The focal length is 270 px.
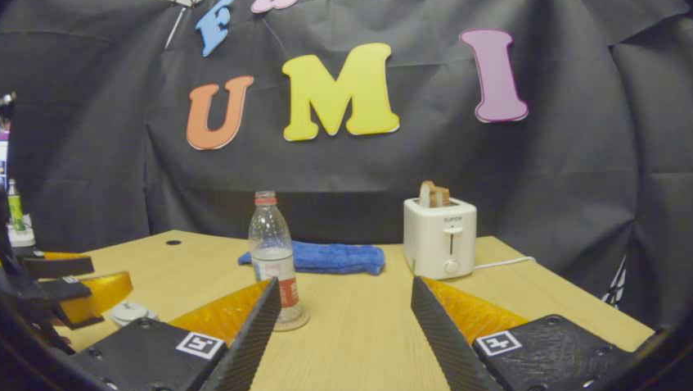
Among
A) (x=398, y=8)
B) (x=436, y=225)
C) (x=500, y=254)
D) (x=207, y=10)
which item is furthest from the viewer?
(x=207, y=10)

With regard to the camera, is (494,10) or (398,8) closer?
(494,10)

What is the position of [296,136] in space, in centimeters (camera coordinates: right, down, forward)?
(-14.8, -19.4, 73.9)

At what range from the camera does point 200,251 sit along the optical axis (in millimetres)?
676

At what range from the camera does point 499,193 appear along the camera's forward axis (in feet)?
1.98

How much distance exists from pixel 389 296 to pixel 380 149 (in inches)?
16.51

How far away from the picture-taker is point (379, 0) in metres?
0.64

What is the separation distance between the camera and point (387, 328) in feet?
1.09

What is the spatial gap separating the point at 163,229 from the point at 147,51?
101.3 cm

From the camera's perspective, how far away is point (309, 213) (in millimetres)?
752

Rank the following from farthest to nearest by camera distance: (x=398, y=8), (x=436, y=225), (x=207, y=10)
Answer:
1. (x=207, y=10)
2. (x=398, y=8)
3. (x=436, y=225)

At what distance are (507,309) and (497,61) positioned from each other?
669 millimetres

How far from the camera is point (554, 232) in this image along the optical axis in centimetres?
55.1

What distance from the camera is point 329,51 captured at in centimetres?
69.6

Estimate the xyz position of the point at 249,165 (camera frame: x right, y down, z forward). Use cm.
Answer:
(-31.2, -10.1, 78.9)

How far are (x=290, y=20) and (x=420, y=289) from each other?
1.00 meters

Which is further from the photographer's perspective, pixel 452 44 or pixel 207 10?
pixel 207 10

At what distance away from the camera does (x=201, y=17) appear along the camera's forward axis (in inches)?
34.13

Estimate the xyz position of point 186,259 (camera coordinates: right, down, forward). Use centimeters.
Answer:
(-43.1, 21.1, 59.6)

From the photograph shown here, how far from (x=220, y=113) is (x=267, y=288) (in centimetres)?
88.2

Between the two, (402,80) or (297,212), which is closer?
(402,80)

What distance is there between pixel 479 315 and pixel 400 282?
0.42 metres

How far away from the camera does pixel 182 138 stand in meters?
0.87
